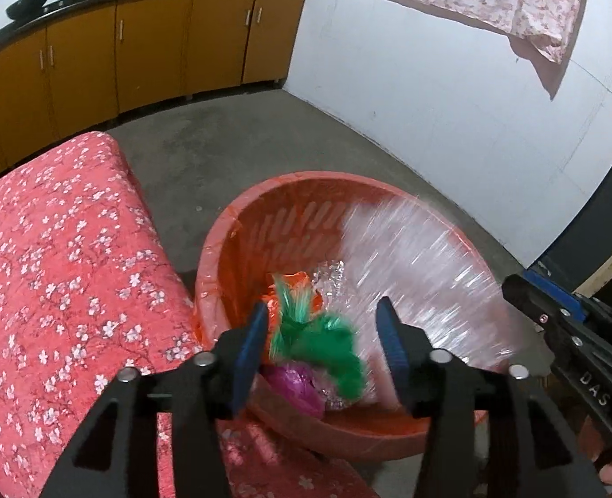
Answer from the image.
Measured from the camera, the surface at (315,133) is 54in away.
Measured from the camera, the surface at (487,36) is 26in away.
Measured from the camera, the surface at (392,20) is 37in away.
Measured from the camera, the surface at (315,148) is 50in away.
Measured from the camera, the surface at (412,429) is 7in away.
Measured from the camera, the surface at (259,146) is 47in away.
